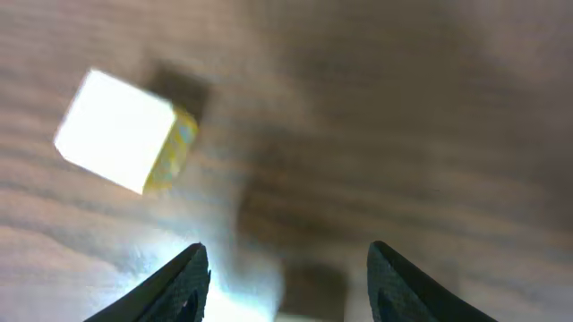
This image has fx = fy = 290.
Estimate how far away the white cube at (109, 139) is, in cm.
10.1
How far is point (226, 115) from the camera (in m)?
0.133
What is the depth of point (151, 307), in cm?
6.0
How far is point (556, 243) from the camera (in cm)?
13.2
